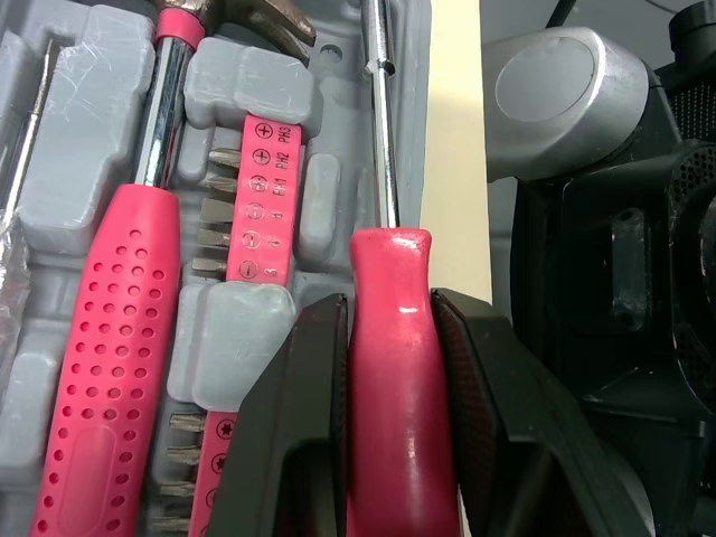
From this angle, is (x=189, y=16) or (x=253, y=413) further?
(x=189, y=16)

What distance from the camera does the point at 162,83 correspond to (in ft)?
0.38

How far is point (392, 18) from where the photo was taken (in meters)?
0.14

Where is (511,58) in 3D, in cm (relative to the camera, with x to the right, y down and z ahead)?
(9.3, -12.6, 26.3)

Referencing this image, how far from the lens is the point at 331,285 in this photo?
0.13 m

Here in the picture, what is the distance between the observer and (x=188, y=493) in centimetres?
10.4

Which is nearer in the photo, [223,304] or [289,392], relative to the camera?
[289,392]

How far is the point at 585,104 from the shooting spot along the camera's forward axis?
0.23 meters

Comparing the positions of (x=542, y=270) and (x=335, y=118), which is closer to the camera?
(x=335, y=118)

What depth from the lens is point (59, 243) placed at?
105 millimetres

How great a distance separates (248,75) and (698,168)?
19.2cm

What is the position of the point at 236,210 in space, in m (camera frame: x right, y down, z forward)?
(-0.030, -0.015, 0.115)

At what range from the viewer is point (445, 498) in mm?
73

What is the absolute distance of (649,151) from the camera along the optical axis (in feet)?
0.79

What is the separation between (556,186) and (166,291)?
238 mm

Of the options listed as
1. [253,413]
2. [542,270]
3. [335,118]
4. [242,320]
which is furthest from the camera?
[542,270]

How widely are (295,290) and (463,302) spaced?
5.5 centimetres

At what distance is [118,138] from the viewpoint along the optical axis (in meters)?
0.11

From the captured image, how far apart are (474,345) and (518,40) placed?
261mm

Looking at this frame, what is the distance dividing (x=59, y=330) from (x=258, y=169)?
62mm

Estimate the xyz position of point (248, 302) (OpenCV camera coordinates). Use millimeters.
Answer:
(-26, 8, 109)

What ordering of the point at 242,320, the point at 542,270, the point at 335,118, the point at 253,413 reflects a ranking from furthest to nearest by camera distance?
the point at 542,270
the point at 335,118
the point at 242,320
the point at 253,413

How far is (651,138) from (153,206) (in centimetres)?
25.6
